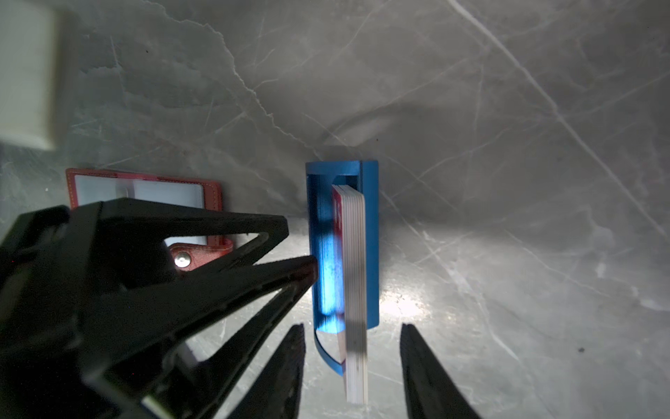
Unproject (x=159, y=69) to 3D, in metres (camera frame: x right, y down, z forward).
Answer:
(-0.141, -0.091, 0.172)

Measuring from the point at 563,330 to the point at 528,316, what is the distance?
19 millimetres

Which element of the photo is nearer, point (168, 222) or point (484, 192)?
point (168, 222)

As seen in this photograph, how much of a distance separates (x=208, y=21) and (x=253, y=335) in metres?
0.184

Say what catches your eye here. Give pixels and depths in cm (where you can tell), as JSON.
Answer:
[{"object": "small blue tray", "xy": [370, 232]}, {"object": "credit cards", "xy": [354, 276], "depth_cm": 9.4}, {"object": "red wallet", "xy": [145, 189], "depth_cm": 18.7}]

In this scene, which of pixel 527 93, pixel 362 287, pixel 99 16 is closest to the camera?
pixel 362 287

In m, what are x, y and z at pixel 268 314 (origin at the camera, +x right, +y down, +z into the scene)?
(-0.040, 0.051, 0.113)

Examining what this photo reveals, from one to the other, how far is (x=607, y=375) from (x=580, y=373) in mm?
13

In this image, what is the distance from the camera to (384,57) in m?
0.133

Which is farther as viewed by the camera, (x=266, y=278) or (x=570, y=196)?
(x=570, y=196)

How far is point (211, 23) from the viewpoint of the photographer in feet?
0.510

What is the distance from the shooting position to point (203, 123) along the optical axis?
170mm

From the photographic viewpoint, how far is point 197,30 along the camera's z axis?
15.9 centimetres

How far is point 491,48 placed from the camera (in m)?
0.120

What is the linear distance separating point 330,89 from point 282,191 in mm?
70

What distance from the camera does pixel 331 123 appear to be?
0.146 m

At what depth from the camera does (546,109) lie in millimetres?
119

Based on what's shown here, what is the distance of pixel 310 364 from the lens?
18.1 cm
